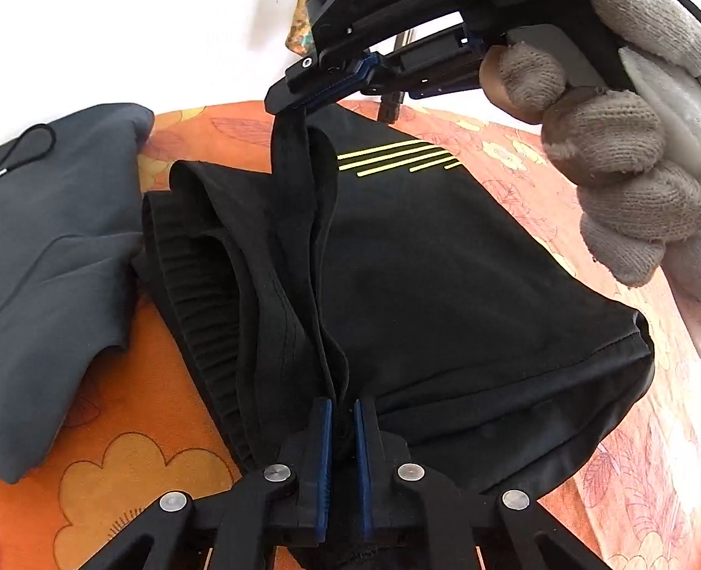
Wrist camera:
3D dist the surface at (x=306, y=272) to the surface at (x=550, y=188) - 38.5 centimeters
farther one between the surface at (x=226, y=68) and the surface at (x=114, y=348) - the surface at (x=226, y=68)
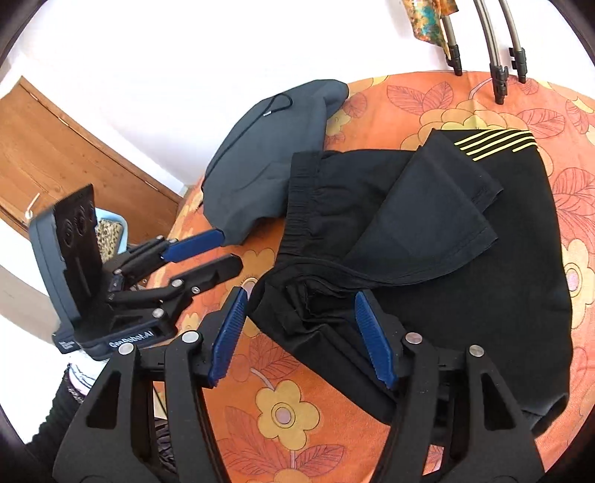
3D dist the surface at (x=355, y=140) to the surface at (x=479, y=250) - 20.1 centimeters
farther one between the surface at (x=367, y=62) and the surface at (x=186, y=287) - the surface at (x=367, y=62)
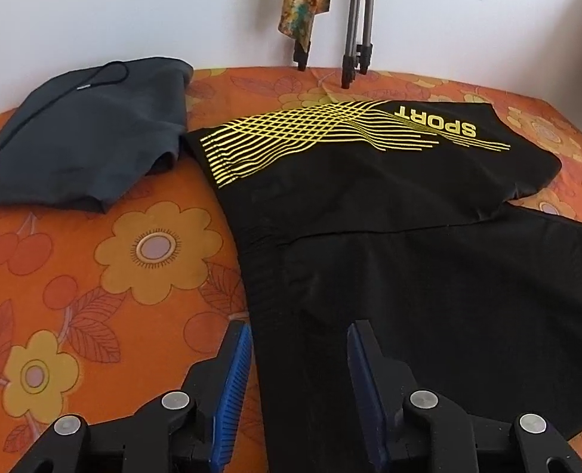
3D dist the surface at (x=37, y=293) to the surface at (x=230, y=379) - 24.3 centimeters
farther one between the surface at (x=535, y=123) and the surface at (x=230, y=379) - the surface at (x=535, y=123)
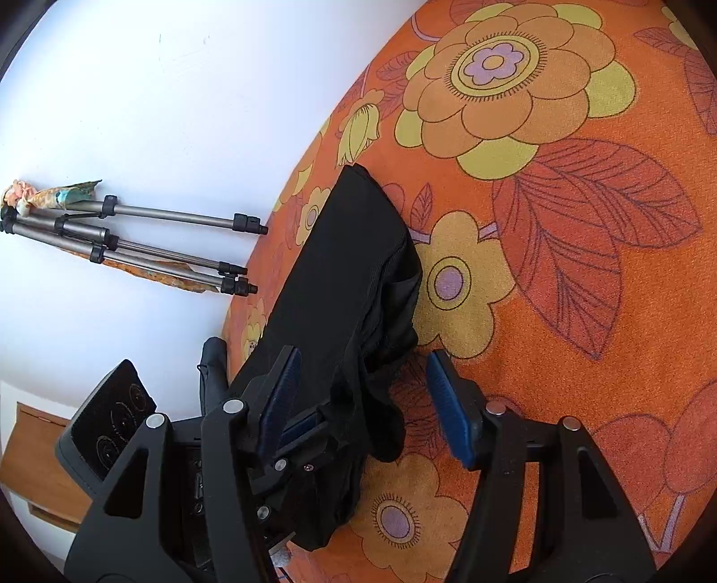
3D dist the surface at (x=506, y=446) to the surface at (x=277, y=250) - 32.6 centimeters
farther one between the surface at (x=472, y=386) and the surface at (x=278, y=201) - the surface at (x=278, y=201)
